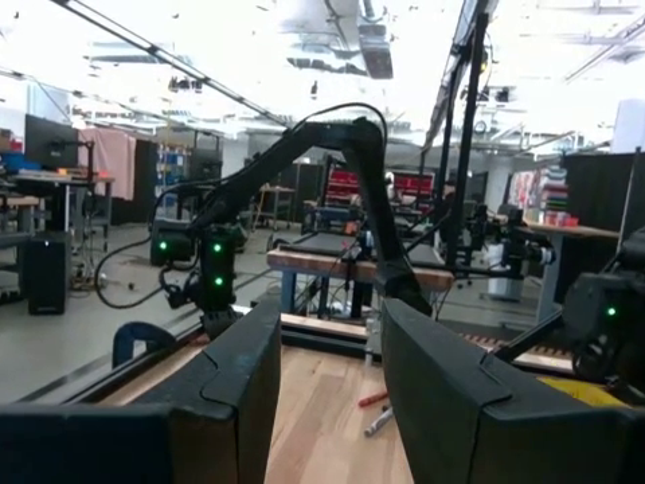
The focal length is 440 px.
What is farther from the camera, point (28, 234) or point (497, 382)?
point (28, 234)

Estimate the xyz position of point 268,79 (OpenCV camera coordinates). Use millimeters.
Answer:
(-700, -2060, 5515)

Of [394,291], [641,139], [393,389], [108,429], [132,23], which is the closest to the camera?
[108,429]

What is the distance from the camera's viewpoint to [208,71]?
5.469m

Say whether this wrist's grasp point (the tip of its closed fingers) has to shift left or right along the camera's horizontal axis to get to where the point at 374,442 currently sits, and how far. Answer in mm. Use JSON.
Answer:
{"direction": "right", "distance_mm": 58}

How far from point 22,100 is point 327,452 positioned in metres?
5.888

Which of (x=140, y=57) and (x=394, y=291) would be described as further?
(x=140, y=57)

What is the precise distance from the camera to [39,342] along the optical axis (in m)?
2.719

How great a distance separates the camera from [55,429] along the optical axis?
33 millimetres

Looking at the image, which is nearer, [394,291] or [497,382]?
[497,382]

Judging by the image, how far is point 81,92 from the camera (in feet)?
16.892

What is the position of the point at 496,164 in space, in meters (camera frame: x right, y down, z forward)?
(2.056, -0.918, 5.301)

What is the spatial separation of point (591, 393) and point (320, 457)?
1.282 ft

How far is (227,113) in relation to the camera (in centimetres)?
555.5

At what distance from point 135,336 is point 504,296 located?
4.772m

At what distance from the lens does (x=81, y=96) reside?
5154mm

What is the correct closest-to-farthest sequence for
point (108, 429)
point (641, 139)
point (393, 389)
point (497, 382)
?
point (108, 429) → point (497, 382) → point (393, 389) → point (641, 139)

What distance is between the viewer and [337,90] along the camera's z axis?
551.4 cm

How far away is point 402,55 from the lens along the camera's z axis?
4.956m

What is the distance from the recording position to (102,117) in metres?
5.326

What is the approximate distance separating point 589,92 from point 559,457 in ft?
19.343

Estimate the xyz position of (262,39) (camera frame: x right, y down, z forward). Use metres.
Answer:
(-0.722, -2.422, 5.180)

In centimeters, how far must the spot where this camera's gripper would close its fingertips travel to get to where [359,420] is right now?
50.9

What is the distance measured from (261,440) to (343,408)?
1.837 feet

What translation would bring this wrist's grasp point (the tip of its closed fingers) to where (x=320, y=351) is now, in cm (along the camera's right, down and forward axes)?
(-0.8, 18.0, 68.6)

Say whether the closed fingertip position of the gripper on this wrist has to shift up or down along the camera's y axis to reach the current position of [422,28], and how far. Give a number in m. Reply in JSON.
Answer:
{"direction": "up", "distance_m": 2.162}

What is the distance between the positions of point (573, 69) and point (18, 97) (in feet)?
20.475
